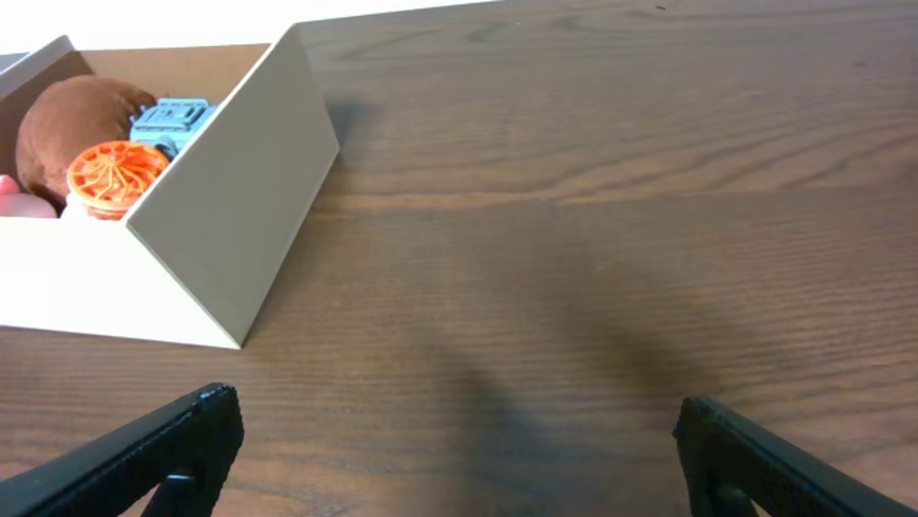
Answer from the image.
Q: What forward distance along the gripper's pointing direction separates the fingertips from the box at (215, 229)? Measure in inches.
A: 5.8
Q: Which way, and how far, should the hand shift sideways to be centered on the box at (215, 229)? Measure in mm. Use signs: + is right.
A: -123
